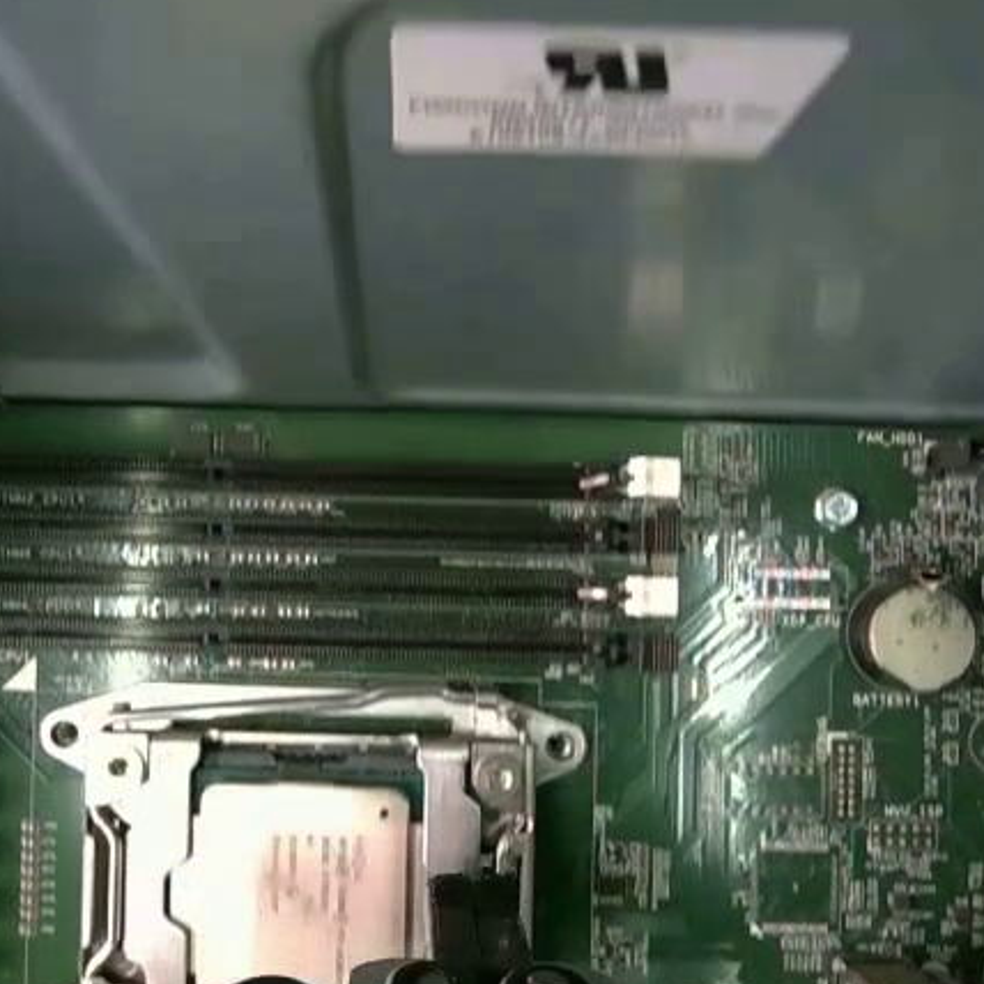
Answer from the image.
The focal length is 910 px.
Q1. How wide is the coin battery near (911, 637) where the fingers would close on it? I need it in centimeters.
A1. That'd be about 2.3 centimeters.

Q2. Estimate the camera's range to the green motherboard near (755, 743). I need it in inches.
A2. Close to 6.8 inches.

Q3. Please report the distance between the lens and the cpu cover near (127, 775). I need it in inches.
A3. Estimated at 6.6 inches.

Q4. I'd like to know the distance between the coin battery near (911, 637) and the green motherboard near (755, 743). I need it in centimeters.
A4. 3.4 centimeters or so.

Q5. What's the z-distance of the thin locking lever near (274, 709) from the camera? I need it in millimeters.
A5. Close to 171 millimeters.

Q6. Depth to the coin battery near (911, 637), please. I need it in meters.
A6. Roughly 0.167 meters from the viewpoint.

